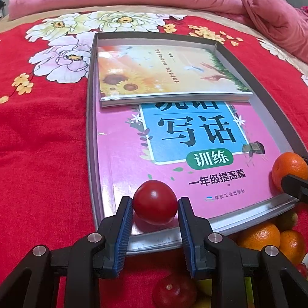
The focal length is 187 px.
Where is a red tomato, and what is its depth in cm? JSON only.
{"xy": [155, 204], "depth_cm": 10.9}
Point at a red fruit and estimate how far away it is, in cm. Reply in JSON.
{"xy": [175, 294], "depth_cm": 9.7}
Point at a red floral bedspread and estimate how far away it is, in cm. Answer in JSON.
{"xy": [9, 144], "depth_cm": 15.2}
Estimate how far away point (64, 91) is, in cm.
18.8
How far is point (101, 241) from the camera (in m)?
0.071
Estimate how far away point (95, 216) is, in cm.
10.3
